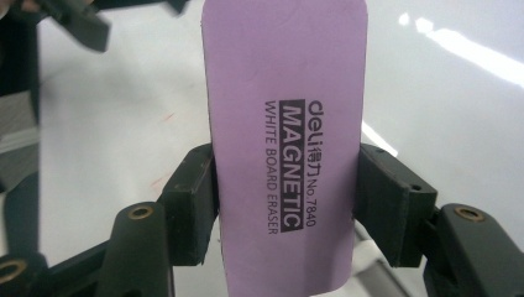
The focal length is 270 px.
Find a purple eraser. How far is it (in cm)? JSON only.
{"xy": [284, 46], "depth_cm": 7.5}
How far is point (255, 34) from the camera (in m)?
0.074
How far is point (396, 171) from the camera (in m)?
0.076
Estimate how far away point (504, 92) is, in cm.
32.8
